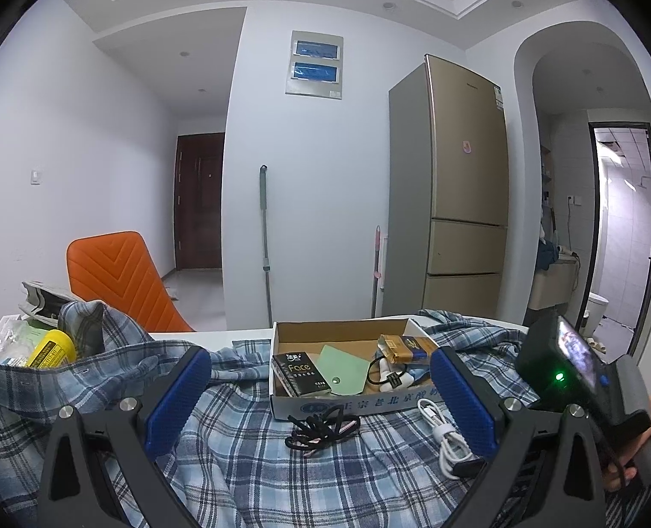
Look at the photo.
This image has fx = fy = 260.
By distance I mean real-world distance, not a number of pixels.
> How much distance lies between the point at (128, 394) and the point at (497, 239), point to point?
1.48 meters
> I'd like the distance from the camera to the point at (497, 239).
1.15 meters
> Guess how far the point at (128, 394) is from the lens.
0.19 meters
> Camera distance of the point at (217, 227)?
3.72 meters
> What's the camera depth reading for the point at (371, 130)?
1.41 meters
> What's nearer the camera in this picture, the point at (102, 353) or the point at (312, 186)?
the point at (102, 353)
> Distance from the point at (312, 186) to the point at (306, 268)?
0.47 meters
> What's the camera's distance to the point at (306, 268)?
1.49 meters
